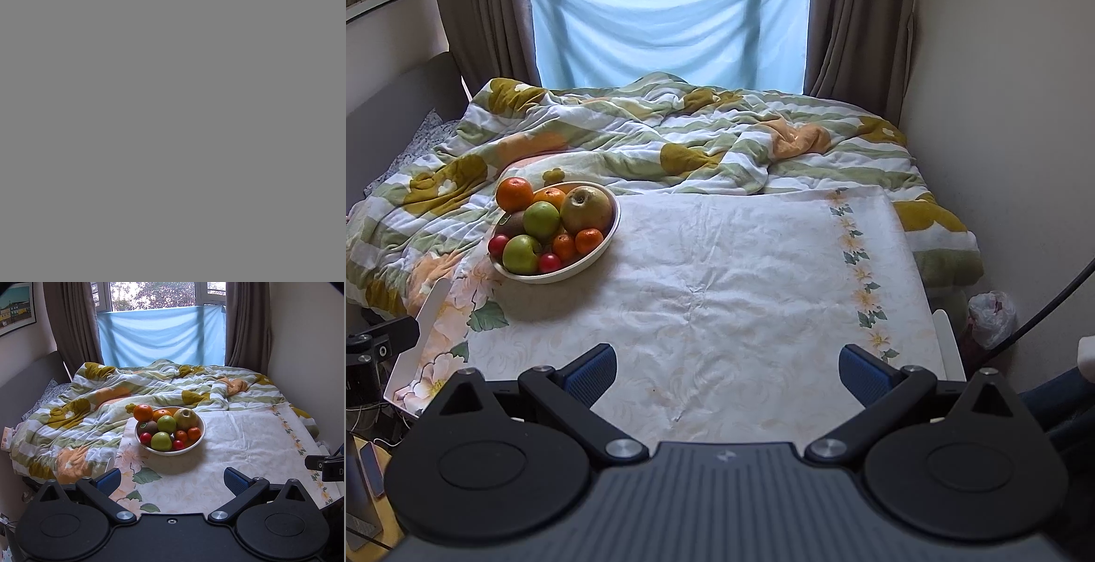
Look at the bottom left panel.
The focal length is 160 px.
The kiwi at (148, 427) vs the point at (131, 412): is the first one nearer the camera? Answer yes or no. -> Yes
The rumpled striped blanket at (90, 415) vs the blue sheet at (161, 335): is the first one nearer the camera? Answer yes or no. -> Yes
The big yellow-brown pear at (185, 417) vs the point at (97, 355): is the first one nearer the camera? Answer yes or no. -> Yes
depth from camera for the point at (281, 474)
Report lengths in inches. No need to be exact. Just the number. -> 13
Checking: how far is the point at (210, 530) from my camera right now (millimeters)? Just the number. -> 53
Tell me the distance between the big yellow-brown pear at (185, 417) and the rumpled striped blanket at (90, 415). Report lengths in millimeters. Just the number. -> 723
